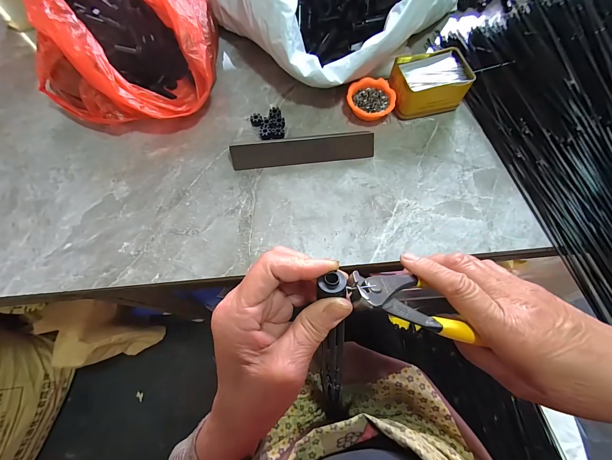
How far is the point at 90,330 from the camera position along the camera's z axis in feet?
2.393

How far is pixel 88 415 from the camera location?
42.66 inches

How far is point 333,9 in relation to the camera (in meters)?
0.476

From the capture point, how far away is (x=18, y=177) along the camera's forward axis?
1.413ft

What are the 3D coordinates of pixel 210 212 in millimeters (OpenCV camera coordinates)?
(-137, -25, 412)

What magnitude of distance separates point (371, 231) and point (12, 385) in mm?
1160

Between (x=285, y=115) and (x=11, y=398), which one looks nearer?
(x=285, y=115)

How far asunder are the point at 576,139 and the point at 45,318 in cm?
118.4

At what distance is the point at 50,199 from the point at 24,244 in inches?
2.70

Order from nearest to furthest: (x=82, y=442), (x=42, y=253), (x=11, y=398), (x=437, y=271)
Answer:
(x=437, y=271) < (x=42, y=253) < (x=11, y=398) < (x=82, y=442)

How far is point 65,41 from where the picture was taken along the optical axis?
1.312 feet

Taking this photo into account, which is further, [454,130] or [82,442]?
[82,442]

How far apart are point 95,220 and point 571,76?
0.748 meters

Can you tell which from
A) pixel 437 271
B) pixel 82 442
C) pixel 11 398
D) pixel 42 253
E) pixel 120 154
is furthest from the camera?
pixel 82 442

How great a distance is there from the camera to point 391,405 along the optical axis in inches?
17.95

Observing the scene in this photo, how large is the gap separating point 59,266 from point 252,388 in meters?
0.366

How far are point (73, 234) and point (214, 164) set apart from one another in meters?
0.216

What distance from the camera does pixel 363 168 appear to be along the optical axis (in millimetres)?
446

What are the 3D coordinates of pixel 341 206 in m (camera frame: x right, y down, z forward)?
(0.052, -0.035, 0.422)

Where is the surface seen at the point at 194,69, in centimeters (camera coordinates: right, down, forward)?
(-17.4, -25.0, 44.9)

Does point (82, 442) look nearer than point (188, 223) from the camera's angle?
No

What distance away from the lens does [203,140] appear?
1.512 ft

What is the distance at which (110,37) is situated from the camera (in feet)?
1.467
